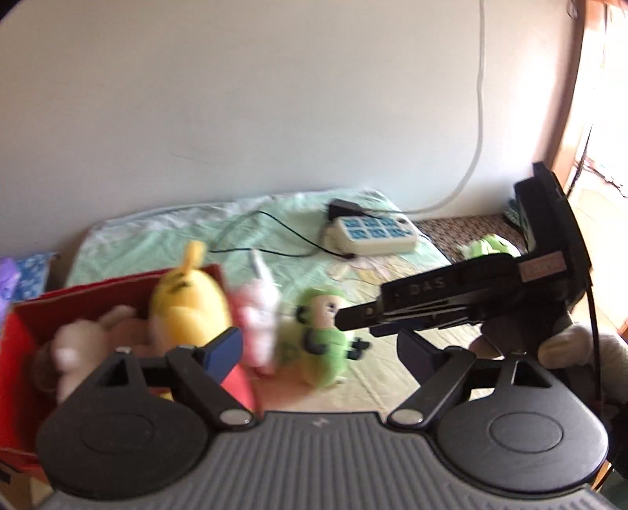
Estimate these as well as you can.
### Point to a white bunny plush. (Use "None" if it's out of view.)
x=258, y=318

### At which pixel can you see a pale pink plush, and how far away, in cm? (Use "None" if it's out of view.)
x=86, y=341, 20.3 cm

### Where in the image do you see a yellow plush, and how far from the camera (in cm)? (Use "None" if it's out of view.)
x=188, y=306, 20.4 cm

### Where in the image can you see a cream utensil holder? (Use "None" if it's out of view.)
None

